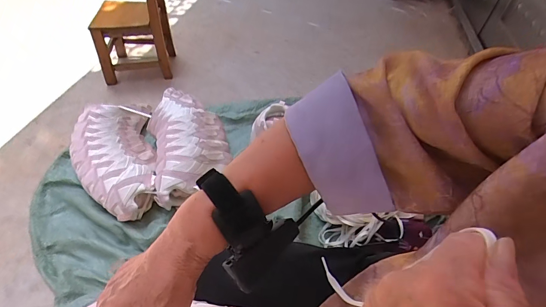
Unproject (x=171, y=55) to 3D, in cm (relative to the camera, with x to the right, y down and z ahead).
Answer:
(-52.3, -50.6, 165.8)

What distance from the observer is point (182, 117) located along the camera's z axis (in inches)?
41.27

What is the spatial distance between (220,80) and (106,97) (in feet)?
1.76

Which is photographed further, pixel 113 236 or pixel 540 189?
pixel 113 236

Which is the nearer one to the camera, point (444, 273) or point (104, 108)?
point (444, 273)

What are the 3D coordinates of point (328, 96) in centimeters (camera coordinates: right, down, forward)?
(4.5, -4.7, 26.3)

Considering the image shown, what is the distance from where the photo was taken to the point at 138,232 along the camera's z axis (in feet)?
2.78

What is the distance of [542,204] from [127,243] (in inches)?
34.85

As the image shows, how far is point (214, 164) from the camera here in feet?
3.17

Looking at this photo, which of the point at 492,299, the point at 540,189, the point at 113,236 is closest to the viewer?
the point at 492,299

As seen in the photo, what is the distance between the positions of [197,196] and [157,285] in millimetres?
70

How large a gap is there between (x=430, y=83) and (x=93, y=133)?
1012 mm

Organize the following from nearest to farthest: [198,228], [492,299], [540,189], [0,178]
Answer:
[492,299], [540,189], [198,228], [0,178]

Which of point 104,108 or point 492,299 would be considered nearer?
point 492,299

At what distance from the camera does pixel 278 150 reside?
0.831 ft

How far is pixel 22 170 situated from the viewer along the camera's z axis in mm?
1052

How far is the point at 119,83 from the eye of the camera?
1.47 m

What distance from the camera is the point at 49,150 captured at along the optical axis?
1.11 m

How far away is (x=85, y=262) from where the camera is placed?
81.4 cm

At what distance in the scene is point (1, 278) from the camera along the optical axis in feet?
2.60

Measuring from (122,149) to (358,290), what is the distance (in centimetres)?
84.0

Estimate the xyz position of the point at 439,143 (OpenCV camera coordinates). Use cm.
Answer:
(11.8, -0.7, 23.0)

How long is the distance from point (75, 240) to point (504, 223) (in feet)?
3.11
